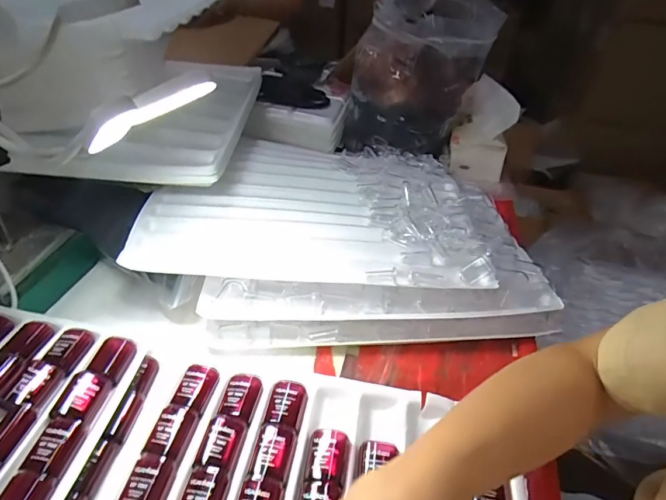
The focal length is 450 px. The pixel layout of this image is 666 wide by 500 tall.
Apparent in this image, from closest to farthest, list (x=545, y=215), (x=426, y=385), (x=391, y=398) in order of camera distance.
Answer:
(x=391, y=398)
(x=426, y=385)
(x=545, y=215)

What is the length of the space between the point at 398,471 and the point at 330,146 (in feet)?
1.94

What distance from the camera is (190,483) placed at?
12.89 inches

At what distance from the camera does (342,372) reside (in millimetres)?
482

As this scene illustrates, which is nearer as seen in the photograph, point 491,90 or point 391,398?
point 391,398

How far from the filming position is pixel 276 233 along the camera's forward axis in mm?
506

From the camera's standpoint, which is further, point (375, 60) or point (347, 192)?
point (375, 60)

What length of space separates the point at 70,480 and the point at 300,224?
314 millimetres

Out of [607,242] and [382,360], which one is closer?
[382,360]

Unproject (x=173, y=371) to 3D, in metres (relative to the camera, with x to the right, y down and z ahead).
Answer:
(-0.167, 0.128, 0.469)

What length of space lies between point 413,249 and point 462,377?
5.84 inches

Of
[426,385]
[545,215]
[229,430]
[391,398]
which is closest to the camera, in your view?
[229,430]

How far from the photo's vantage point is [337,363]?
1.586 ft

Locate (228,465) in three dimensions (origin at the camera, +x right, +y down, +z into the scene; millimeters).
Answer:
(-80, 165, 343)

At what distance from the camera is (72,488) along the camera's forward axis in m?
0.34

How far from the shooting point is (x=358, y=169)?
0.62 meters

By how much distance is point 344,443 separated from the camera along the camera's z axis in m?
0.36

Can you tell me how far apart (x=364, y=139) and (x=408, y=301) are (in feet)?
1.25

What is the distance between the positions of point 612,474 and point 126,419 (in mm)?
698

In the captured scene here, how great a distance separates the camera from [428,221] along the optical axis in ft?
1.71

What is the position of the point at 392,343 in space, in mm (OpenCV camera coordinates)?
(65, 101, 487)

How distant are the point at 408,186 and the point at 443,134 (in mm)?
250

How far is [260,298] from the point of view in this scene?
490 mm
